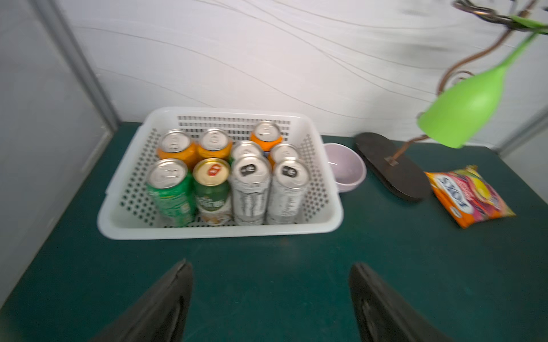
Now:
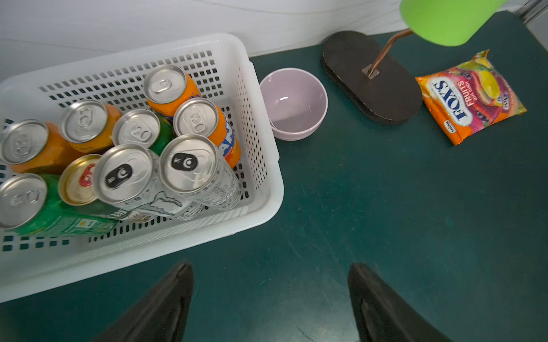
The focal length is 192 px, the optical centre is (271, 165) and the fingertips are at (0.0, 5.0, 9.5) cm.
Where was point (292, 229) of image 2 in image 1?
[332, 263]
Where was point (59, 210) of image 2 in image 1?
[186, 188]
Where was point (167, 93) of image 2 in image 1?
[267, 136]
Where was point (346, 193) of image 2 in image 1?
[376, 245]
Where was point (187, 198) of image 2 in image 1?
[285, 195]
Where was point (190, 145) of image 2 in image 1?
[293, 163]
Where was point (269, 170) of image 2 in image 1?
[331, 199]
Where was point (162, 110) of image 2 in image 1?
[262, 145]
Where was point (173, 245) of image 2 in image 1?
[249, 231]
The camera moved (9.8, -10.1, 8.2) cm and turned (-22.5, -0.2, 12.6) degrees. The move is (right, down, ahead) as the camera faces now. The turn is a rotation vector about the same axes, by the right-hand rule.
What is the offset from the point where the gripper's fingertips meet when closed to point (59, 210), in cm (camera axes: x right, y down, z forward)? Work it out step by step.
In image 1: (186, 188)
Lens distortion: small
Corrected for the turn = (186, 188) rotated by (22.5, 0.2, -12.6) degrees = (185, 130)
Disparity in x = 185 - 59 = 126 px
Pixels from centre = 185 - 271 = -86 px
Depth = (focal length * move right - pixels from centre * move ahead) / disparity = (192 * 9.8 - (-86) * 8.2) / 126 = (1881.6 - (-705.2)) / 126 = 2586.8 / 126 = 20.5 cm
Right of the camera ~ -22.7 cm
Down from the camera ~ 4.6 cm
From the fingertips = (right, down, depth) - fingertips = (-22.7, 4.6, 20.5) - (0.0, 5.0, 9.5) = (-22.7, -0.4, 11.0) cm
Is that point where the fingertips would close? no
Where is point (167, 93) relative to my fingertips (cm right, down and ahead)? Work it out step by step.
In image 1: (267, 136)
Lens distortion: small
Corrected for the turn = (267, 136) rotated by (22.5, 0.2, -12.6) degrees = (251, 52)
Disparity in x = 251 - 167 = 84 px
Pixels from centre = 251 - 271 = -20 px
Depth = (focal length * move right - pixels from centre * move ahead) / disparity = (192 * 9.8 - (-20) * 8.2) / 84 = (1881.6 - (-164)) / 84 = 2045.6 / 84 = 24.4 cm
Right of the camera ~ -13.2 cm
Down from the camera ~ -8.5 cm
From the fingertips = (right, down, depth) - fingertips = (-13.2, -8.5, 24.4) - (0.0, 5.0, 9.5) = (-13.2, -13.5, 14.9) cm
Is that point where the fingertips would close? no
